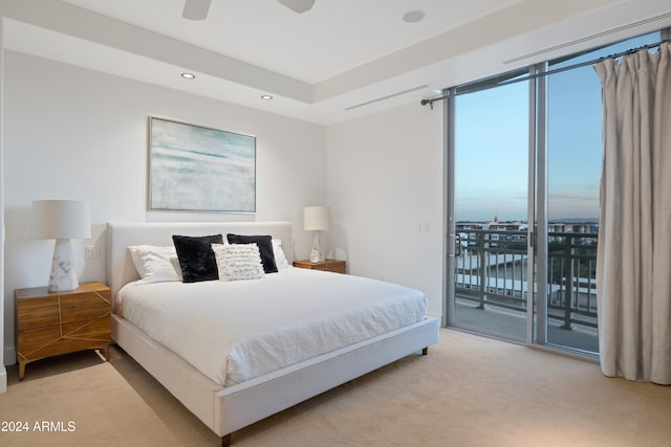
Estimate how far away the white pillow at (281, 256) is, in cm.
419.5
